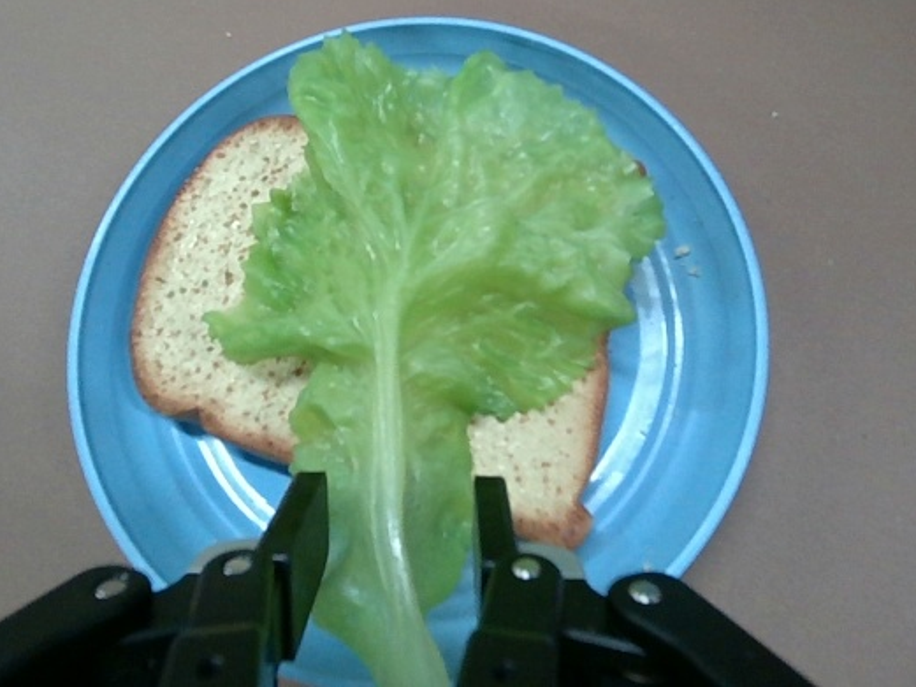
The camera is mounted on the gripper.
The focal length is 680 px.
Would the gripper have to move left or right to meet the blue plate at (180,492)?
left
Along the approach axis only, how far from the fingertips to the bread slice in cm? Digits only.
2.0
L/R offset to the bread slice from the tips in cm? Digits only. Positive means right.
3.7
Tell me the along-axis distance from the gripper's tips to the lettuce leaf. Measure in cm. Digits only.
2.1
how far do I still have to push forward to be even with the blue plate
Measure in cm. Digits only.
2.9
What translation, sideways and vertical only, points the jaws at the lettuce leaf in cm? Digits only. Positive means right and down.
(1.1, -6.3)
